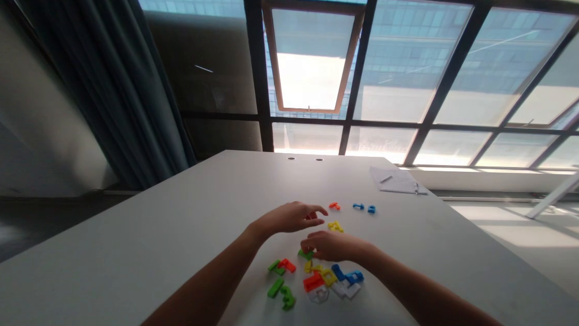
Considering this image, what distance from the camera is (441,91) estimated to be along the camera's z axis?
1.283m

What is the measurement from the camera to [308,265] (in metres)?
0.344

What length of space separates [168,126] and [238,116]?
0.623 meters

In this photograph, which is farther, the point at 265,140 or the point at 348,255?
the point at 265,140

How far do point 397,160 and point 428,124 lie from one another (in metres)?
0.565

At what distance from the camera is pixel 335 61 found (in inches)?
61.25

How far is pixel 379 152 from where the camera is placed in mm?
1658

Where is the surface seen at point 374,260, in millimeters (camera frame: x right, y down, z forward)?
(150, 232, 253)

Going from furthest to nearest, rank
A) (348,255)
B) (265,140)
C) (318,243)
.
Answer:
(265,140), (318,243), (348,255)

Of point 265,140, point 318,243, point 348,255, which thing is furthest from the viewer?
point 265,140

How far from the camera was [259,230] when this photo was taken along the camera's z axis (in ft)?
0.953

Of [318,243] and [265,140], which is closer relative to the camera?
[318,243]

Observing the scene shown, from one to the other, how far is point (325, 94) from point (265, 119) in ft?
2.514

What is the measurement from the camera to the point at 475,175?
151.1cm

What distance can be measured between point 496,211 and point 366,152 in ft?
5.621

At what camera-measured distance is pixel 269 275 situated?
1.112 ft

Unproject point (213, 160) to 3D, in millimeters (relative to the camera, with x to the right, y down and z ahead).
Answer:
(-419, -12, 997)

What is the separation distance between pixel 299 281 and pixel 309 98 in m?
2.043

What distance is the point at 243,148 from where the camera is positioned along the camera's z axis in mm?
1918

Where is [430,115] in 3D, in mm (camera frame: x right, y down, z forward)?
(1381, -630, 1420)

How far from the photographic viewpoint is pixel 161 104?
1556 mm

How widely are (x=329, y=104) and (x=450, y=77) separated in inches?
43.78
